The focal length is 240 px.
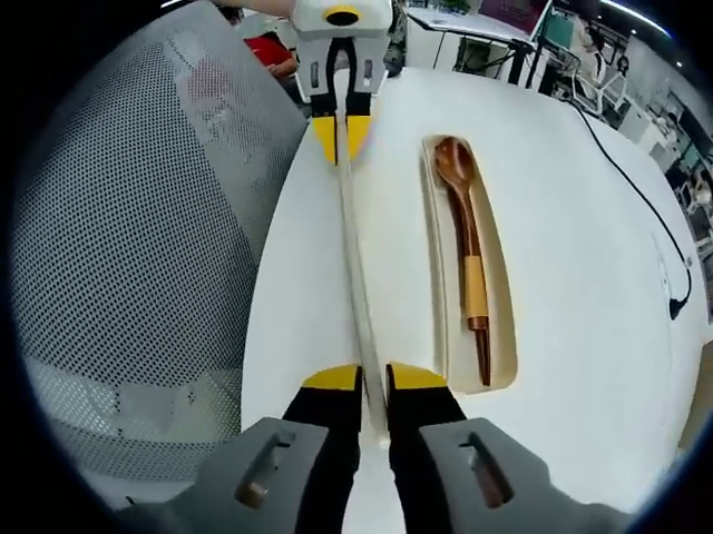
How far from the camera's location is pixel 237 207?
198 mm

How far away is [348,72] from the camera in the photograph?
1.214 feet

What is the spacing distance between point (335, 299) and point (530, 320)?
16.0 cm

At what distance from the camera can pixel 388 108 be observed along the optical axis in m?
0.289

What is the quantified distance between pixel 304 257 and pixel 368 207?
73 millimetres

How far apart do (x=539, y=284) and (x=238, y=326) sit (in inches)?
10.77

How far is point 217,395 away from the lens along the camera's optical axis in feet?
0.469

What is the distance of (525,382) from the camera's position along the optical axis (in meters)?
0.135

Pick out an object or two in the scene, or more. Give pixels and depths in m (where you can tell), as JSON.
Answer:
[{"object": "brown wooden spoon", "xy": [465, 238], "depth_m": 0.173}, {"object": "black cable", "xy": [641, 195]}, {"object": "cream cutlery case", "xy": [505, 305], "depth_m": 0.146}, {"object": "grey mesh chair", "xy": [123, 246]}]

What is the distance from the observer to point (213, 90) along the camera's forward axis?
5.79 inches

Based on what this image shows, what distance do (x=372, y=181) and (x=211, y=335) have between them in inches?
8.12

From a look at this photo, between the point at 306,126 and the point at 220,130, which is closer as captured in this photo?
the point at 220,130

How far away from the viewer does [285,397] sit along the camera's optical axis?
14.6cm

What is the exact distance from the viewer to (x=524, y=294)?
16.5 centimetres

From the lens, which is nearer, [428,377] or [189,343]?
[428,377]

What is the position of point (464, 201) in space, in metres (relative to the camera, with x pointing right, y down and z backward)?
(0.081, -0.050, -0.185)

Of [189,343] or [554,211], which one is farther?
[554,211]

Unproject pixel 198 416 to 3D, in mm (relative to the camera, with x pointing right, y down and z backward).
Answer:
(-134, 123, -117)
